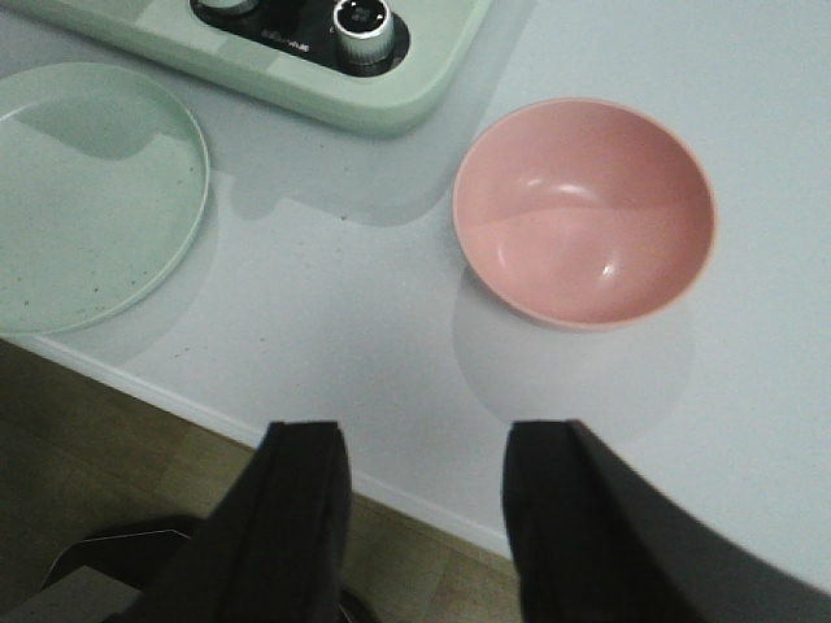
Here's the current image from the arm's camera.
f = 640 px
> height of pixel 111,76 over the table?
1.8 centimetres
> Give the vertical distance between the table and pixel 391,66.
6.1 centimetres
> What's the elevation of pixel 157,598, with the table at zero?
27.1 centimetres
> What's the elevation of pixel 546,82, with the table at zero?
0.0 centimetres
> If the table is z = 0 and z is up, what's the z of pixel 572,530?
26.0 centimetres
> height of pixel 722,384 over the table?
0.0 centimetres
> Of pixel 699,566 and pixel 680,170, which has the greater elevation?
pixel 699,566
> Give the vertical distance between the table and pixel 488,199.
4.4 centimetres
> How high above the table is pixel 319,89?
5.8 centimetres
